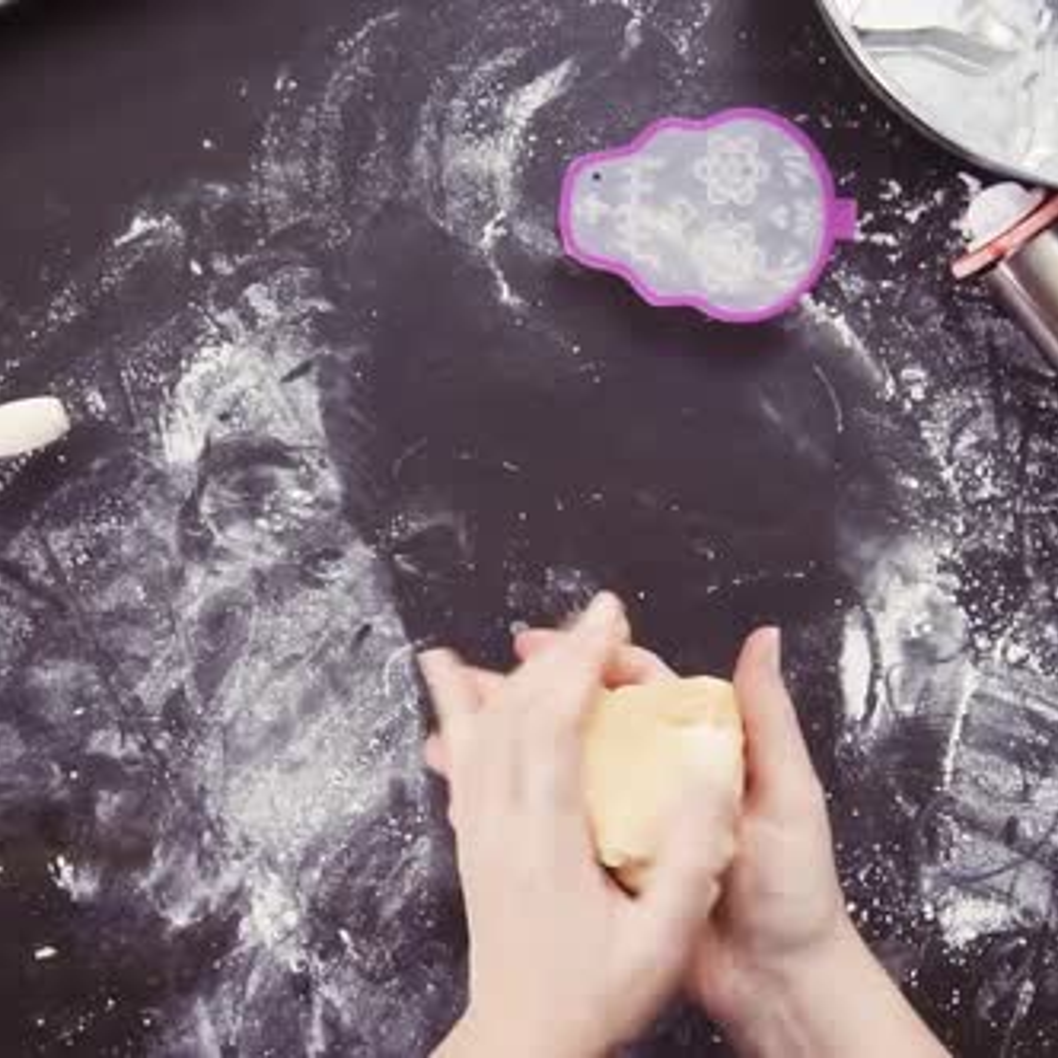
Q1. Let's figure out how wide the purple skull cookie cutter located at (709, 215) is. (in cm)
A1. 7.7 centimetres

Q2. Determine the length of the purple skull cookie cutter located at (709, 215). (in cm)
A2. 11.6 centimetres

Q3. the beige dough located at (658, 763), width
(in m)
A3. 0.072 metres

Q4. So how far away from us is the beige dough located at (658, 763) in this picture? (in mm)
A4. 845 millimetres

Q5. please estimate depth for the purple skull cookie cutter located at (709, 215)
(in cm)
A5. 97.5 centimetres

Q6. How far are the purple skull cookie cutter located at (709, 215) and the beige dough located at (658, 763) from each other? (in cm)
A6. 24.1 centimetres

